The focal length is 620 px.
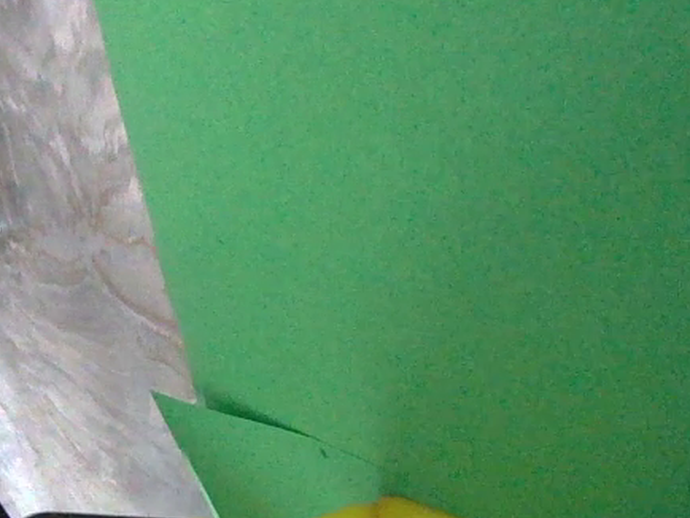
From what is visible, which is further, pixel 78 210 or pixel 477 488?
pixel 78 210

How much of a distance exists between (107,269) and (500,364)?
115 mm

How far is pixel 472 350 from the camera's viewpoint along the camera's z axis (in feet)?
0.228

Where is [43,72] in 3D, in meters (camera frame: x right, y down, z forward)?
(-0.067, -0.042, 0.144)

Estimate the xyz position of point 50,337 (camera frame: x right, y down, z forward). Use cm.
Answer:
(-10.4, 2.8, 22.2)

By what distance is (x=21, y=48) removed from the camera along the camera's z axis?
0.493 ft

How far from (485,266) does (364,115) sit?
0.022 metres

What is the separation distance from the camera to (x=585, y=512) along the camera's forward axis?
2.50 inches

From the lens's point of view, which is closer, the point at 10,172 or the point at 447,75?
the point at 447,75

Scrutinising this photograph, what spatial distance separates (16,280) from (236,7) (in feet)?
0.611

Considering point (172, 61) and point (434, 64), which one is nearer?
point (434, 64)

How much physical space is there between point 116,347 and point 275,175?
0.101 m

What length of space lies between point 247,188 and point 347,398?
35 mm

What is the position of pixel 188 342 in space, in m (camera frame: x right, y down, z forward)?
(-0.032, 0.017, 0.127)

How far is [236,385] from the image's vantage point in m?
0.117

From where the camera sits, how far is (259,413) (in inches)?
4.48

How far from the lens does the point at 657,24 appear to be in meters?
0.046

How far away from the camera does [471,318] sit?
0.068 m

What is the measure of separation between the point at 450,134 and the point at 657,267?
0.024 m

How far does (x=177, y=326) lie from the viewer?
0.132m

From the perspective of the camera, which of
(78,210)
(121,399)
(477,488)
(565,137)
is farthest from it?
(121,399)

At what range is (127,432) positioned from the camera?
0.610 feet

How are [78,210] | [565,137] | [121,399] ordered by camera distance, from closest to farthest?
[565,137] → [78,210] → [121,399]
